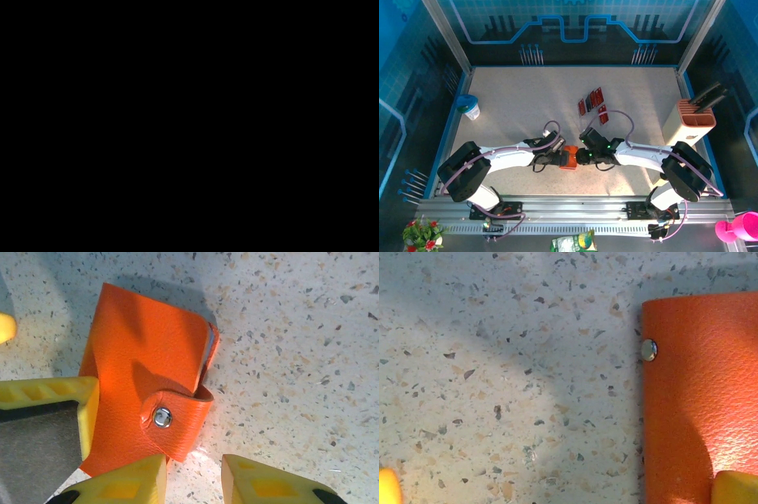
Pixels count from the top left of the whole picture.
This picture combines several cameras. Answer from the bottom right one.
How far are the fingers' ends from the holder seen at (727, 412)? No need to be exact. Roughly 5 cm.
